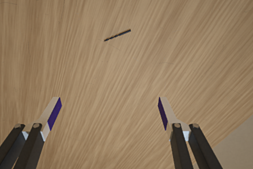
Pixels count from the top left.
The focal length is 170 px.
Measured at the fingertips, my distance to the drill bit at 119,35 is 0.238 m.
